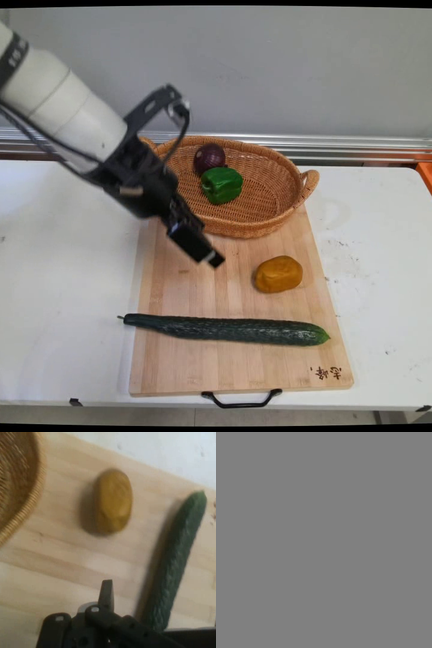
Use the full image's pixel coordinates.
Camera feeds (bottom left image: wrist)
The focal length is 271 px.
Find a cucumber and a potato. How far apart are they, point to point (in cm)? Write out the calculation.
Cucumber: pixel (174, 563), depth ≈ 35.0 cm
Potato: pixel (111, 500), depth ≈ 33.4 cm
Difference across the image ≈ 11.1 cm
Depth difference = 35.0 − 33.4 = 1.6 cm
Total distance = √(difference across the image² + depth difference²) = √(11.1² + 1.6²) = 11.2 cm
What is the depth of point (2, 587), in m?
0.322
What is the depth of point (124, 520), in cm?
34.2
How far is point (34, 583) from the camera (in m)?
0.333
